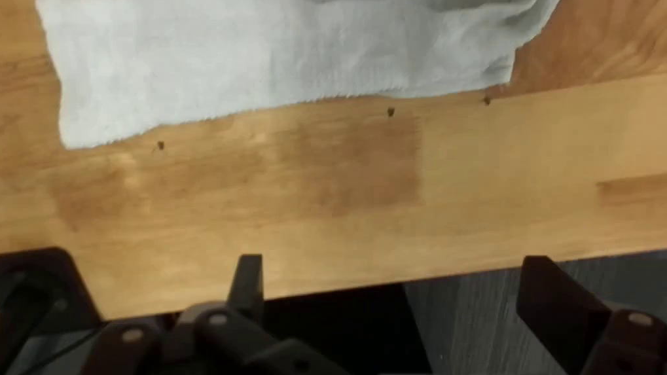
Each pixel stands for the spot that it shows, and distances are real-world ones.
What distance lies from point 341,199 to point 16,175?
232mm

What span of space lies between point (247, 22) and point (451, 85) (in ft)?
0.440

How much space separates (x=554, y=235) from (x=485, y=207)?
0.065 m

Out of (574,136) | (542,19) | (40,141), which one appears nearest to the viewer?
(542,19)

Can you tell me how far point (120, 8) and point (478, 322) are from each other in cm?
126.1

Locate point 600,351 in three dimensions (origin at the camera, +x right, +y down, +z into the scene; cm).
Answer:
(5.3, 3.3, 9.8)

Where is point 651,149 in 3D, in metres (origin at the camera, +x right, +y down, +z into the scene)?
(0.223, -0.026, 0.355)

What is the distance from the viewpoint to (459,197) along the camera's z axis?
0.365m

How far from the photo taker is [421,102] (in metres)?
0.327

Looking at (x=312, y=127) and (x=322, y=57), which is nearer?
(x=322, y=57)

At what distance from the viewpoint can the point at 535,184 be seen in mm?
363

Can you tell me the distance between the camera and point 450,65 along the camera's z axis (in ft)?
0.980

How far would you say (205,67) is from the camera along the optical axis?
0.291m

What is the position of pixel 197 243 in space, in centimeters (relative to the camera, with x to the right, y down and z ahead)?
(-10.6, 4.4, 36.6)

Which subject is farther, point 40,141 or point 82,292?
point 82,292

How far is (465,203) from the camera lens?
368 mm

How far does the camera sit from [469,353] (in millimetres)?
1377

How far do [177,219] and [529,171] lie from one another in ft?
0.857

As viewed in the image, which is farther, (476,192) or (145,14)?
(476,192)

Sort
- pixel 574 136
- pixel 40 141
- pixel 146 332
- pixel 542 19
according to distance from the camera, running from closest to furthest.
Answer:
pixel 146 332 < pixel 542 19 < pixel 40 141 < pixel 574 136

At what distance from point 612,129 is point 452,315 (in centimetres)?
105.0

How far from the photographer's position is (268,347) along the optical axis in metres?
0.097

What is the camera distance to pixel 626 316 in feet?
0.397
